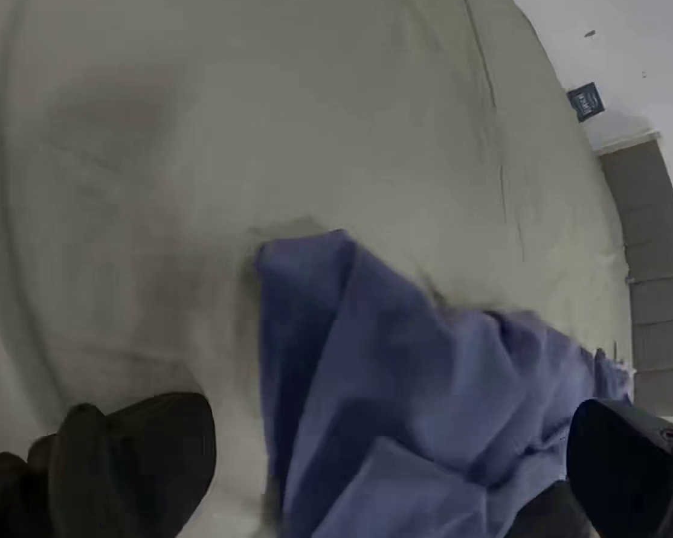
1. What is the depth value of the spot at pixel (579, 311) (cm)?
44.1 centimeters
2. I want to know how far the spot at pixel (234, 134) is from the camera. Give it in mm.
121 millimeters
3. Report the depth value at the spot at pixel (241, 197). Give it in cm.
12.0 centimeters
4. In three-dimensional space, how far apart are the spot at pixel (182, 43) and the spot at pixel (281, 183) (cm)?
7.1 centimeters
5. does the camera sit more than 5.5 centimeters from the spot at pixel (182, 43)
yes
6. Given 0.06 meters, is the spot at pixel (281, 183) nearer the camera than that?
no
